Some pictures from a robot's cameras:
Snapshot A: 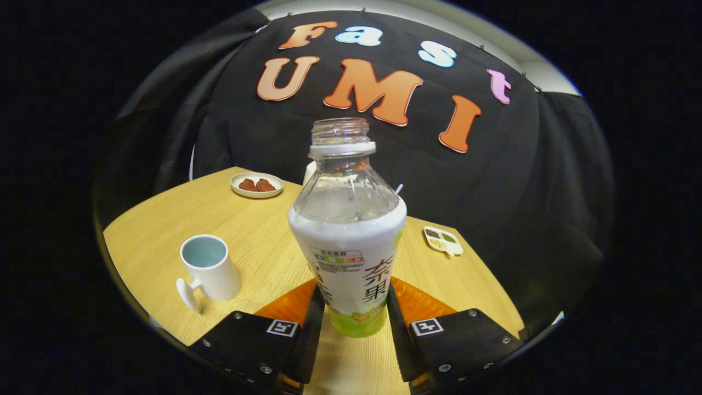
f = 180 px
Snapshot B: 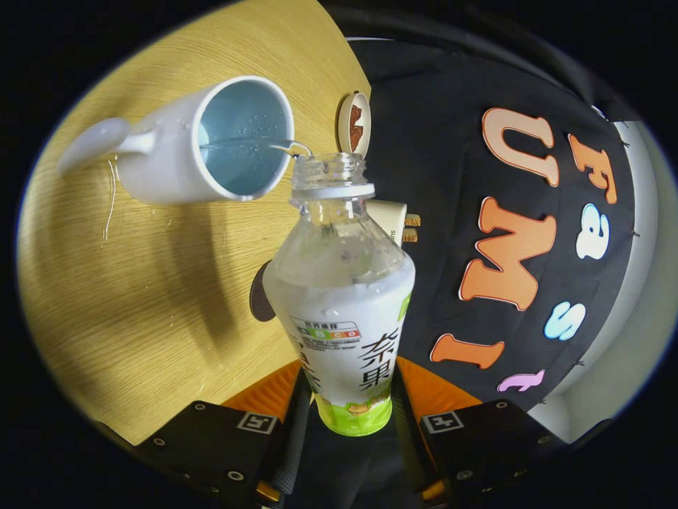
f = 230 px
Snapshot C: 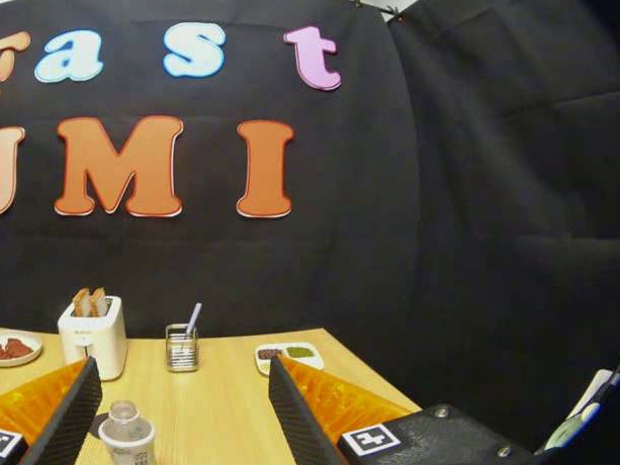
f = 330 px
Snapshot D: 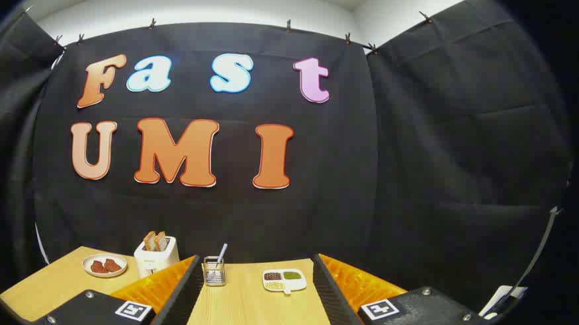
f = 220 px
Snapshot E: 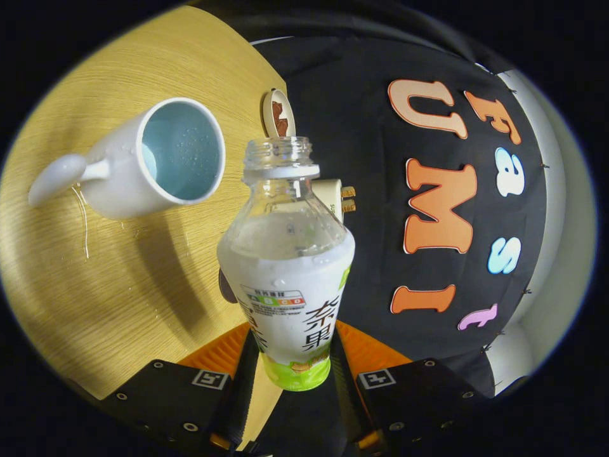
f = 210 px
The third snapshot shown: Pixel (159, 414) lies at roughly 46.3 centimetres from the camera.
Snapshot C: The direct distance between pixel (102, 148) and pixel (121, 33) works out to 45.3 centimetres.
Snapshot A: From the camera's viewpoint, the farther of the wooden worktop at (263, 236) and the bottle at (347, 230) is the wooden worktop.
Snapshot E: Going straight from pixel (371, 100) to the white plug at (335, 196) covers 48.1 centimetres.
